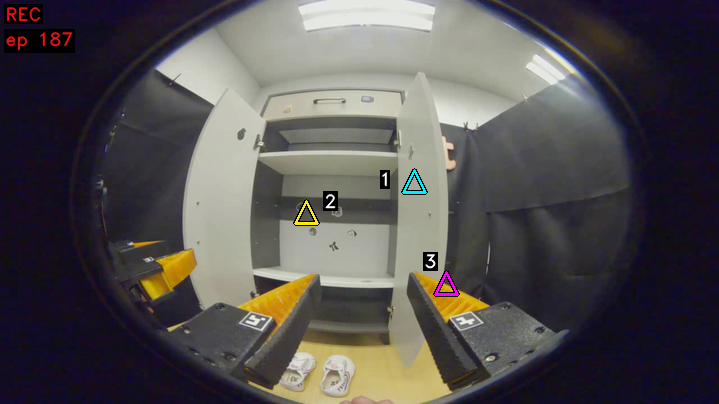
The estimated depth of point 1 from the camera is 0.382 m.
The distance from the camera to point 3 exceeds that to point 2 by 0.197 m.
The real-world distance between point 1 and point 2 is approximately 0.561 m.
